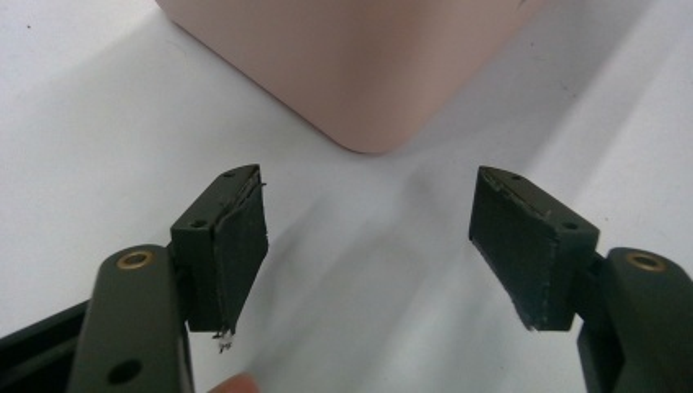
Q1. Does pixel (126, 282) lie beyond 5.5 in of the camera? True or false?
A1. False

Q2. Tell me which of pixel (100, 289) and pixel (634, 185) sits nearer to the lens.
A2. Pretty sure it's pixel (100, 289).

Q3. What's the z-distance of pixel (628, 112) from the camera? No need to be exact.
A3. Maybe 6 in.

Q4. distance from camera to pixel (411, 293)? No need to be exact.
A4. Roughly 5 in.

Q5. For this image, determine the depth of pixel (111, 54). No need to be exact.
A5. I'd say 6 in.

